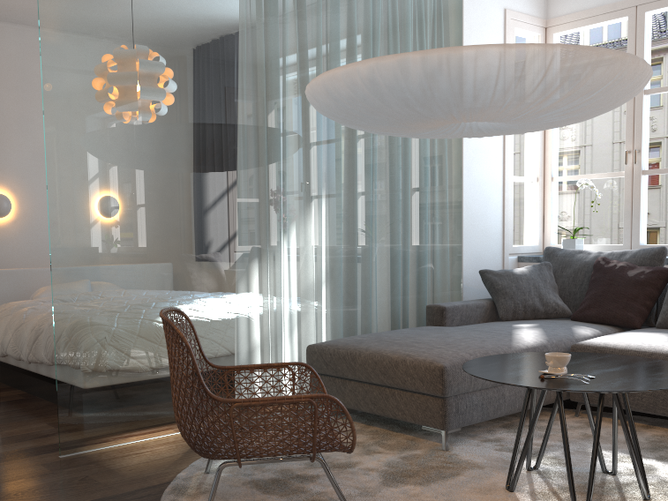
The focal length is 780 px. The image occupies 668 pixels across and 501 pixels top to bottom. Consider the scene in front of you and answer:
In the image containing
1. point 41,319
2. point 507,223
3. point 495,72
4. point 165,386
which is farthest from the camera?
point 507,223

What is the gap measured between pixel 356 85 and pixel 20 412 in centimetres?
277

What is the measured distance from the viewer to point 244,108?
13.6 ft

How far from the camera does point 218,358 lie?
13.2 ft

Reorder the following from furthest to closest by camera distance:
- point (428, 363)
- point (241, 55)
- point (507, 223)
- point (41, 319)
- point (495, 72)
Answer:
point (507, 223)
point (41, 319)
point (241, 55)
point (428, 363)
point (495, 72)

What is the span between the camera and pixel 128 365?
3.68m

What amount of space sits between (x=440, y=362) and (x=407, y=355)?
8.9 inches

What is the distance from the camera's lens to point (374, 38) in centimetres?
478

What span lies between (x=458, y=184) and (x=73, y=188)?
2701mm

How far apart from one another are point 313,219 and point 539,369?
1866 millimetres

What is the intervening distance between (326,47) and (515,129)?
1395 millimetres

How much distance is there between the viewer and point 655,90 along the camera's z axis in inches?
211

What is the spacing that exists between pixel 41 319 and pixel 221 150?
5.27ft

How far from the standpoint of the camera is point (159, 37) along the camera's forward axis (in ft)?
12.5

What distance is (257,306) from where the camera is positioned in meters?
4.20

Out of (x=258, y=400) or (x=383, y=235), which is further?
(x=383, y=235)

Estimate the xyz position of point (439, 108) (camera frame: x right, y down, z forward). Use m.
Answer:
(0.41, -0.55, 3.11)

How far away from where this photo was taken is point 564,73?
290cm

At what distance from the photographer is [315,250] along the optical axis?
447cm

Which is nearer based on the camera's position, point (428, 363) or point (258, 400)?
point (258, 400)

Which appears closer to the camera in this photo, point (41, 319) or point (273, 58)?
point (273, 58)

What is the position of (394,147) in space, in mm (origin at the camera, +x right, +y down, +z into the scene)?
(368, -630, 4895)

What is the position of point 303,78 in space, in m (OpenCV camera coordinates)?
(-0.17, -0.95, 4.41)
